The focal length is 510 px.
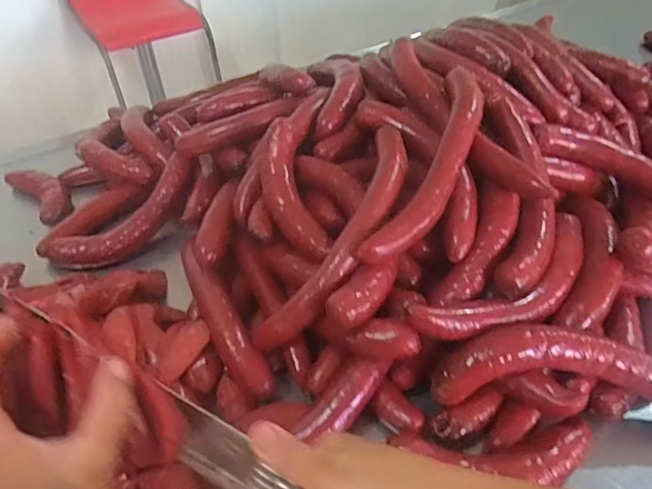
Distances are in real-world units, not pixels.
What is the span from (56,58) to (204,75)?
20.50 inches

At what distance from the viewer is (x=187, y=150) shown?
729 mm

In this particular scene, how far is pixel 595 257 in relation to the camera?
566 mm

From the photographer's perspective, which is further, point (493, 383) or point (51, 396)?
point (493, 383)

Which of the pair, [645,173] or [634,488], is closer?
[634,488]

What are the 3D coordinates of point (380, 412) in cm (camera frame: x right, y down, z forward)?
(5.6, 17.2, 51.7)

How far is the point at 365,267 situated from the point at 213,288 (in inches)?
7.39

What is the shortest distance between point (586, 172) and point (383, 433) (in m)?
0.418

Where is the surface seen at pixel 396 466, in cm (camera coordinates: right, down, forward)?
(3.9, 12.4, 28.2)

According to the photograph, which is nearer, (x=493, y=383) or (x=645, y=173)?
(x=493, y=383)

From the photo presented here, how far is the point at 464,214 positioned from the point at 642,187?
0.259 metres

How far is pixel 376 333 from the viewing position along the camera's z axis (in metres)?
0.495

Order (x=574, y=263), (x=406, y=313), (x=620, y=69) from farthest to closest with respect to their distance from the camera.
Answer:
(x=620, y=69) > (x=574, y=263) > (x=406, y=313)

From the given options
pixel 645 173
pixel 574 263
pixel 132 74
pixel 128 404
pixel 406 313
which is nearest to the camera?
pixel 128 404

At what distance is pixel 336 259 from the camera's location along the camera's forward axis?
512 mm

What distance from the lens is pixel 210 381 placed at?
0.528m

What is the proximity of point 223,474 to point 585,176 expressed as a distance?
56.0 cm

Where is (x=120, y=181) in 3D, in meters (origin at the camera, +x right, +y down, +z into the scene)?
(-0.305, -0.093, 0.762)

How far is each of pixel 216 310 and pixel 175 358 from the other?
6.7 cm

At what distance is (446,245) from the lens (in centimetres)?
54.7

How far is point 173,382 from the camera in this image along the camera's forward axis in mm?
510

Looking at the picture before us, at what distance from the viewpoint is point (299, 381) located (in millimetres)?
538

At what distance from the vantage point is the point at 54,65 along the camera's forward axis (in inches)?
74.06
